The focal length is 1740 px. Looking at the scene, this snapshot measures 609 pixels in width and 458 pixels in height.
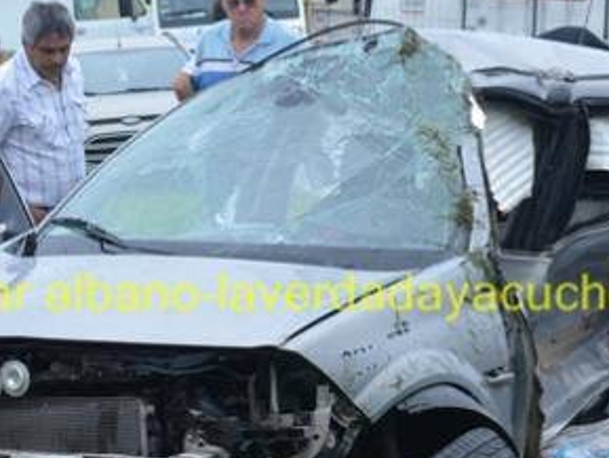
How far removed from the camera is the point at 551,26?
21222 millimetres

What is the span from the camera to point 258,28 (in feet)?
27.3

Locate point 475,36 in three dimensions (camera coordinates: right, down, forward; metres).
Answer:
(0.61, -0.68, 6.20)

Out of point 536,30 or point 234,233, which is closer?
point 234,233

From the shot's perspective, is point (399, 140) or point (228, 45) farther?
point (228, 45)

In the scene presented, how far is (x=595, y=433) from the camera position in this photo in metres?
6.15

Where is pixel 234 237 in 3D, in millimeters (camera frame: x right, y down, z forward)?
(-217, 27, 5470)

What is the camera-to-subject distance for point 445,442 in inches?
205

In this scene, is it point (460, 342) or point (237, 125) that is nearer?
point (460, 342)

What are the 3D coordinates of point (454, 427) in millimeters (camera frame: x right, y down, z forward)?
(444, 588, 5149)

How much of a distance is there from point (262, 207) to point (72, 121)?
87.8 inches

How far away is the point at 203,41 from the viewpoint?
8687 mm

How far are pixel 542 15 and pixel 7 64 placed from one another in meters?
14.5

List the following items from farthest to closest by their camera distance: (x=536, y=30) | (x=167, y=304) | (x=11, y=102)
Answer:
(x=536, y=30) > (x=11, y=102) > (x=167, y=304)

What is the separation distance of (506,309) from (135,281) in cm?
115

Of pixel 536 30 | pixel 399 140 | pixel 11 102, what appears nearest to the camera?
pixel 399 140

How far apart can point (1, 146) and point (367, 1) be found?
72.2 feet

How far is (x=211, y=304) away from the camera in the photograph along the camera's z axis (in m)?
4.81

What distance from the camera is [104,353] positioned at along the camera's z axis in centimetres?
475

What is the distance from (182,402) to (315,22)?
22794 mm

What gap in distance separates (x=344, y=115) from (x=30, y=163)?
7.08ft

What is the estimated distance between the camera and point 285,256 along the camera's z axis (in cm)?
531

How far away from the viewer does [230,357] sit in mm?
4667
